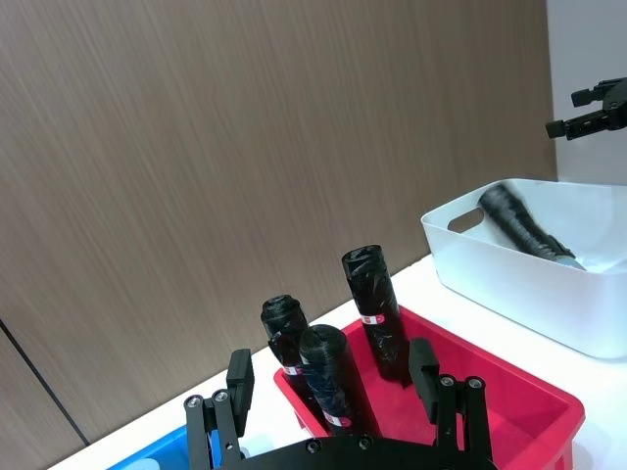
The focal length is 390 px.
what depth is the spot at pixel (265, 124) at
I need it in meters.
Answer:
0.547 meters
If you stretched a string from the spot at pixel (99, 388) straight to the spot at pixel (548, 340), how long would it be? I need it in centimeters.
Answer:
57.1 centimeters
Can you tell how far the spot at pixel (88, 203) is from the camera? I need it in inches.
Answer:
18.4 inches
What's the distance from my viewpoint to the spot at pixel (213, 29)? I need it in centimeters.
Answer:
49.4 centimeters
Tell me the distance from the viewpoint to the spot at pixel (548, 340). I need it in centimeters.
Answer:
44.8 centimeters
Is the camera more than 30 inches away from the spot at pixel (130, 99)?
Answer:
No
